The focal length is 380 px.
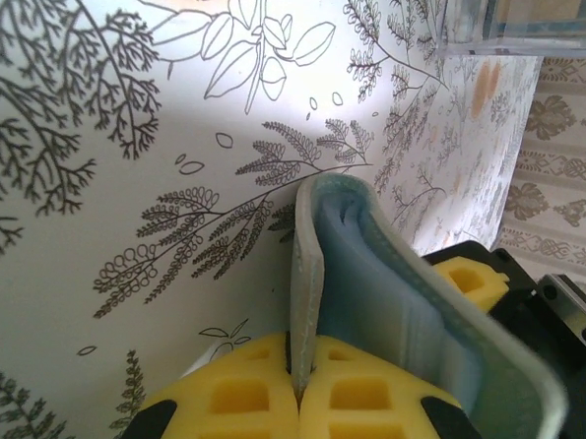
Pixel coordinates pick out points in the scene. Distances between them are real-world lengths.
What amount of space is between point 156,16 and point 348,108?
0.239ft

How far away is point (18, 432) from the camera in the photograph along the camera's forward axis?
0.064 meters

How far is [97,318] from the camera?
70mm

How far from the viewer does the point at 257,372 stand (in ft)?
0.237

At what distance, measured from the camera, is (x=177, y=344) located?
0.089m

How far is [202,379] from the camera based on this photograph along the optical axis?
70 millimetres

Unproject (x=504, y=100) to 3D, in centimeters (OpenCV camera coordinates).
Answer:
(19.8, -11.1, 35.6)

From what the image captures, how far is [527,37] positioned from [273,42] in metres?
0.143

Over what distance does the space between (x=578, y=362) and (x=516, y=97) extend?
1.164 feet

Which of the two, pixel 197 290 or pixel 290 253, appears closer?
pixel 197 290

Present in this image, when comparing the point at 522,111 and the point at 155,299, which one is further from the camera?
the point at 522,111

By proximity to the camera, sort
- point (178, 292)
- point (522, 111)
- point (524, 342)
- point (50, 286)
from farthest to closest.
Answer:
point (522, 111) → point (524, 342) → point (178, 292) → point (50, 286)

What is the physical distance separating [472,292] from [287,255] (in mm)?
72

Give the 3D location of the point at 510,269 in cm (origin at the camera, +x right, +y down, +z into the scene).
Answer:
(8.6, 2.0, 15.1)

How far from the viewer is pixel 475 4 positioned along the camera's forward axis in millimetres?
206

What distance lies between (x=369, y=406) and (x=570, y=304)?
0.120 m

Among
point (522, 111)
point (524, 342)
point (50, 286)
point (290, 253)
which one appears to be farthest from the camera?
point (522, 111)

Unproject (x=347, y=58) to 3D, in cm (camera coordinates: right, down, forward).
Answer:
(1.6, -4.9, 11.5)

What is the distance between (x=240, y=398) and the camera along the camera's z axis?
0.071 meters

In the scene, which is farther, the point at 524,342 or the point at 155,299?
the point at 524,342

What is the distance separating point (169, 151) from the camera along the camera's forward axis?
2.87 inches

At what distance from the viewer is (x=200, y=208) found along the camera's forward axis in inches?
3.28

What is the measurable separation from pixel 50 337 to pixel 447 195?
25.5 centimetres
